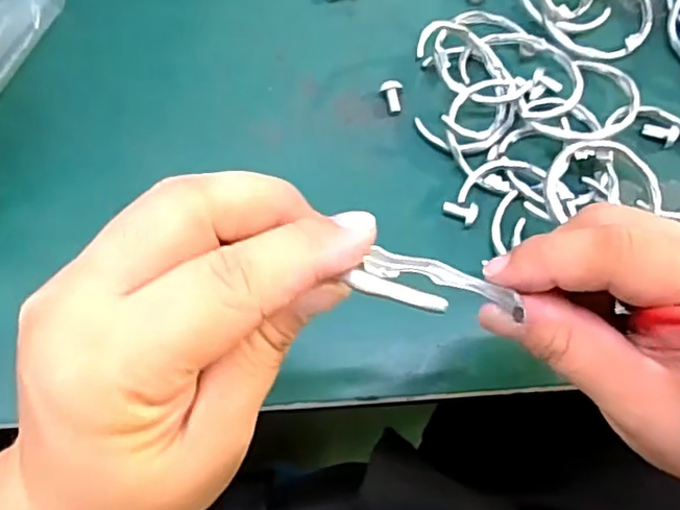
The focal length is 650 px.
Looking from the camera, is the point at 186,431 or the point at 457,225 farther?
the point at 457,225

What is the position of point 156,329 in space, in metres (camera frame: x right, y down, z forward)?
(-0.040, 0.016, 0.143)

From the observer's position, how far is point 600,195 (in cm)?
33.4

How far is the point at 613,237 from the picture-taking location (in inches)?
7.38

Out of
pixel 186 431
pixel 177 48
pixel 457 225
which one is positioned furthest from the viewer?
pixel 177 48

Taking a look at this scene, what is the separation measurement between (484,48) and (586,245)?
0.674 feet

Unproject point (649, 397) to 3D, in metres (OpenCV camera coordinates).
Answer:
(0.091, 0.042, 0.194)

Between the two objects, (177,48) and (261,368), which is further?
(177,48)

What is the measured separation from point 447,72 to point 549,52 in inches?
2.42

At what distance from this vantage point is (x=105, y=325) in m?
0.144

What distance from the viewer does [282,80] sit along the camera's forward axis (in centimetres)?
36.8

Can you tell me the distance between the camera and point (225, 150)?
1.142ft

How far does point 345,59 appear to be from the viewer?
0.371 m

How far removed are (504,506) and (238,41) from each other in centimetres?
30.3

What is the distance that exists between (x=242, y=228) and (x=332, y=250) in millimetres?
24

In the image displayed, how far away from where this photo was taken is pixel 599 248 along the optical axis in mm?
188

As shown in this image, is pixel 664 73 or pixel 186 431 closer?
pixel 186 431

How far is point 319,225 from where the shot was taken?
0.159 metres

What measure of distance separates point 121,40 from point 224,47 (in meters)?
0.059

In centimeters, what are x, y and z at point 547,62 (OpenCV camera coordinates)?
(11.8, -11.0, 36.7)

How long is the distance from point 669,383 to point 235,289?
0.131m

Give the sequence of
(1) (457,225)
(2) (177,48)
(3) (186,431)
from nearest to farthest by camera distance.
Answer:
(3) (186,431)
(1) (457,225)
(2) (177,48)

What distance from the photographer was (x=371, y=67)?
1.209ft
